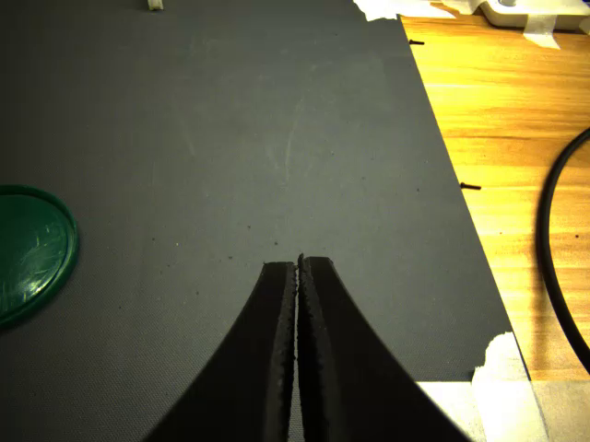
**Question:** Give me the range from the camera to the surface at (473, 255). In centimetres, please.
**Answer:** 29.5 cm.

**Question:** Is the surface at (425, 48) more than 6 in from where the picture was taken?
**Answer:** Yes.

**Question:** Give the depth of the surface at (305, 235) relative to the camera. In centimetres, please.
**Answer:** 29.3 cm.

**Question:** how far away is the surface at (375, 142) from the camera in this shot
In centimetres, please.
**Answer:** 33.8 cm.

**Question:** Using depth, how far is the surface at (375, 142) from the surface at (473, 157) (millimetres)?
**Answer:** 60 mm.

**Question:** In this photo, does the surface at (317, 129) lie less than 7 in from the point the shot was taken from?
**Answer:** No.

